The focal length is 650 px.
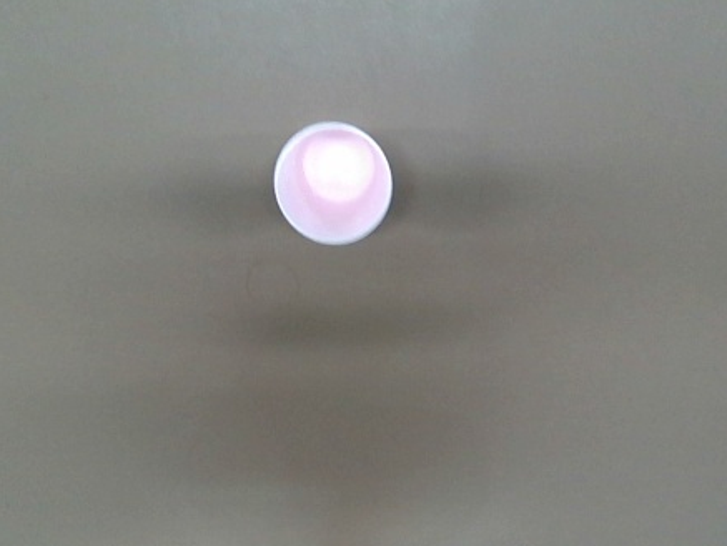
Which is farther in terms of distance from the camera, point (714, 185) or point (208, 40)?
point (714, 185)

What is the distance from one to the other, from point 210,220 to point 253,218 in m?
0.034

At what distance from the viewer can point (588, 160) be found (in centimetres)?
49.9

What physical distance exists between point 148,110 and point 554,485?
478mm

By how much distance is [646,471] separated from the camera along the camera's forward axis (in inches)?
23.19

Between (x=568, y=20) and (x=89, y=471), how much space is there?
55.3 centimetres

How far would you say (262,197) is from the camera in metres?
0.507

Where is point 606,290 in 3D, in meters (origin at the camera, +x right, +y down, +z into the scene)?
(0.200, 0.015, 0.532)

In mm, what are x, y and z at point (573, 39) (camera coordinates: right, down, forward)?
(149, -166, 472)

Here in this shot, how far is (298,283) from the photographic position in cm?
52.9

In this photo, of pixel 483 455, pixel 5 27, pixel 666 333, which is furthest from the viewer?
pixel 483 455

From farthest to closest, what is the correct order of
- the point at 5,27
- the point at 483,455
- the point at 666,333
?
the point at 483,455
the point at 666,333
the point at 5,27

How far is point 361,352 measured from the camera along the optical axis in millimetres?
548

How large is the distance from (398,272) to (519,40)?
19.2 cm

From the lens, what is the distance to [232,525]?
606 millimetres

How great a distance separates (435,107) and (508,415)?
10.74 inches

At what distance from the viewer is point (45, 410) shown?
0.565 m

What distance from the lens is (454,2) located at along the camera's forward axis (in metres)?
0.464

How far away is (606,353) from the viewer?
550mm

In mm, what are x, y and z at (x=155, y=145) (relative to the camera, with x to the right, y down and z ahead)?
(-157, -95, 494)

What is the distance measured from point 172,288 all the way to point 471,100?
0.278 metres

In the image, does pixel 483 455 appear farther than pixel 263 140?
Yes
